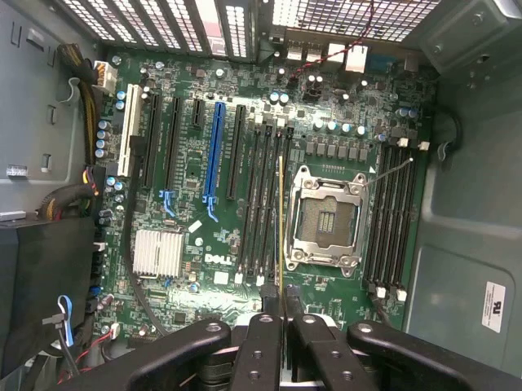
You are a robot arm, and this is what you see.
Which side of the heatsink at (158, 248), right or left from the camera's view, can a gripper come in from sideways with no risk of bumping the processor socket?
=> left
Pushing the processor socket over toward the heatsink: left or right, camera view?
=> left
